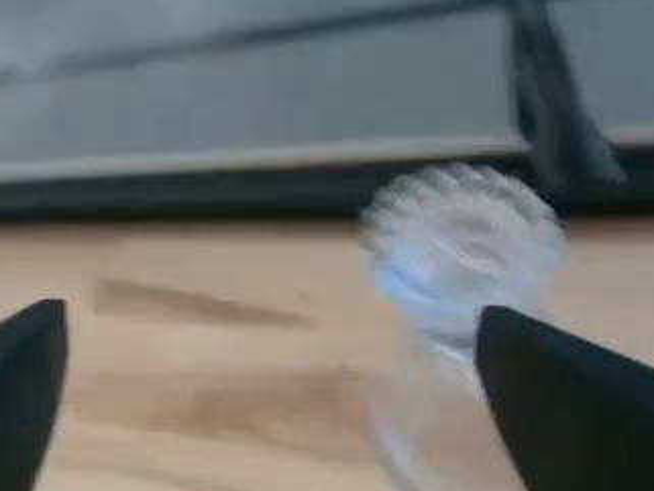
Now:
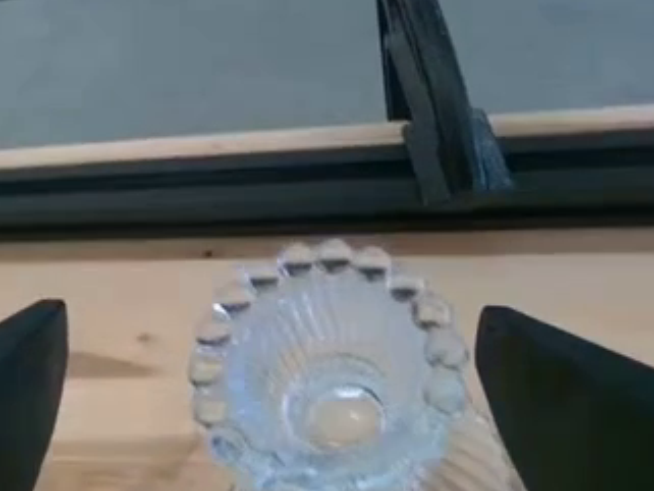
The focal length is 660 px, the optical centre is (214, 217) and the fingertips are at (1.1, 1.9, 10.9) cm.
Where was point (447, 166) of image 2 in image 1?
[564, 162]
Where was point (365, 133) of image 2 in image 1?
[495, 140]
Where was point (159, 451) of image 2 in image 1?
[312, 379]
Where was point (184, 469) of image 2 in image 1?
[333, 392]
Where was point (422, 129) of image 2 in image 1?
[544, 135]
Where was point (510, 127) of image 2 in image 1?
[631, 136]
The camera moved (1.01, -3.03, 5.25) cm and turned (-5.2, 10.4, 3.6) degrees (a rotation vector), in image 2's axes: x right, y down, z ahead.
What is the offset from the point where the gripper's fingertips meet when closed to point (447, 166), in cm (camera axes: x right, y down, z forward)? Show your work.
Same point in image 1: (564, 162)
Lens distortion: small
Without the rotation = (564, 162) rotated by (5.2, -10.4, -3.6) degrees = (420, 90)
Parallax in y = 90 - 166 = -76 px
Pixels from centre = 90 - 217 = -127 px
Depth = (focal length * move down - pixels from centre * move ahead) / parallax = (660 * (-3.03) - (-127) * 5.25) / (-76) = (-1999.8 - (-666.75)) / (-76) = -1333.05 / (-76) = 17.5 cm
Right of the camera = (x - centre x) * depth / focal length = (447 - 214) * 17.5 / 660 = 6.2 cm
Down from the camera = (y - centre y) * depth / focal length = (166 - 217) * 17.5 / 660 = -1.4 cm
Offset = (right, down, depth) - fingertips = (6.2, -1.4, 17.5) - (1.1, 1.9, 10.9) = (5.1, -3.3, 6.6) cm
Is that point where the fingertips would close? no
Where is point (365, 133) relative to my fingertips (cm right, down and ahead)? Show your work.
Same point in image 1: (495, 140)
Lens distortion: small
Without the rotation = (495, 140) rotated by (5.2, -10.4, -3.6) degrees = (359, 71)
Parallax in y = 71 - 133 = -62 px
Pixels from centre = 71 - 217 = -146 px
Depth = (focal length * move down - pixels from centre * move ahead) / parallax = (660 * (-3.03) - (-146) * 5.25) / (-62) = (-1999.8 - (-766.5)) / (-62) = -1233.3 / (-62) = 19.9 cm
Right of the camera = (x - centre x) * depth / focal length = (365 - 214) * 19.9 / 660 = 4.6 cm
Down from the camera = (y - centre y) * depth / focal length = (133 - 217) * 19.9 / 660 = -2.5 cm
Offset = (right, down, depth) - fingertips = (4.6, -2.5, 19.9) - (1.1, 1.9, 10.9) = (3.5, -4.4, 9.0) cm
Is that point where the fingertips would close? no
